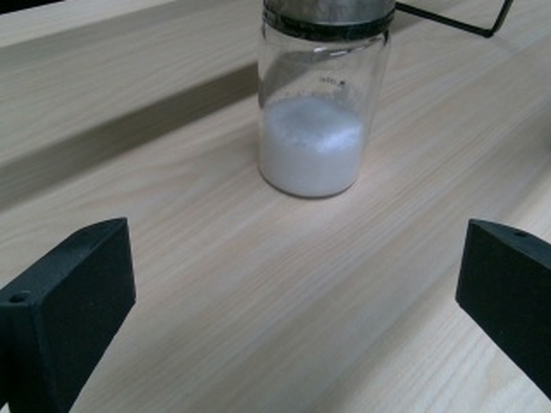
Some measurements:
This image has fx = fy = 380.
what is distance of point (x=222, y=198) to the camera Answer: About 0.275 m
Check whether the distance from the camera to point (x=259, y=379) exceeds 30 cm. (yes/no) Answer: No
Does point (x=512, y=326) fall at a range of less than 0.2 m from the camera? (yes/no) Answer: Yes
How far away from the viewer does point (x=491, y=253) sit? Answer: About 0.090 m
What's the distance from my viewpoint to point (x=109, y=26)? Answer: About 0.479 m
